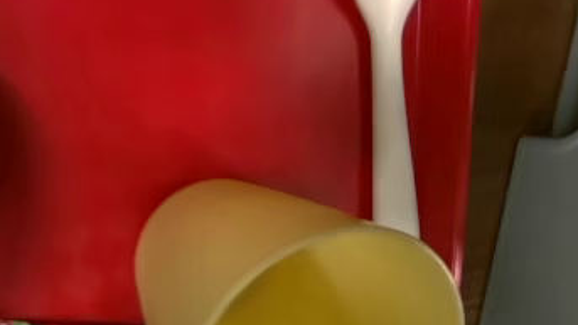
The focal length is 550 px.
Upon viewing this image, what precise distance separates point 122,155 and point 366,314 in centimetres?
9.2

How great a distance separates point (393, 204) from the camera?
0.727 ft

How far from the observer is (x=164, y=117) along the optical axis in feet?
0.585

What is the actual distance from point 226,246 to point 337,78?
0.099m

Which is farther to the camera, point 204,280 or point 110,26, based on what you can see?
point 110,26

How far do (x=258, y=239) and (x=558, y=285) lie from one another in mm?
174

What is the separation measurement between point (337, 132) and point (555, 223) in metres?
0.106

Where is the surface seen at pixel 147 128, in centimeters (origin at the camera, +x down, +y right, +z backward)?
(-1.1, -4.6, -17.6)

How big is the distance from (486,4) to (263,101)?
0.102 meters

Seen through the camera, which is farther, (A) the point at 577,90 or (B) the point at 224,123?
(A) the point at 577,90

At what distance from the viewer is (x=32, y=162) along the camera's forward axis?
0.532 feet

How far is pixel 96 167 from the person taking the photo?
17.2 centimetres

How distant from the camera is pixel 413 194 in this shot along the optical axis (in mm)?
225

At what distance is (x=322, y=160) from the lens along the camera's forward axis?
0.209 meters

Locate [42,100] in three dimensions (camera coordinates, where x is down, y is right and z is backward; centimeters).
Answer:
(-1.9, -7.4, -16.0)

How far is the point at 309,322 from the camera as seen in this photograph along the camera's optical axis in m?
0.178

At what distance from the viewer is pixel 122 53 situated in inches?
6.62

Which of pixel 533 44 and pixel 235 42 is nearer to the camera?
pixel 235 42

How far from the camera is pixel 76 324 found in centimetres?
17.9

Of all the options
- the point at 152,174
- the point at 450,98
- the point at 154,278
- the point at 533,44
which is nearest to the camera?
the point at 154,278

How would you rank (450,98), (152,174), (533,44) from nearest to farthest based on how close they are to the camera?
(152,174), (450,98), (533,44)

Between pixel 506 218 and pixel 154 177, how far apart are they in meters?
0.166

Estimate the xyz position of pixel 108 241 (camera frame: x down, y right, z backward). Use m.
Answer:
(0.027, -0.061, -0.178)
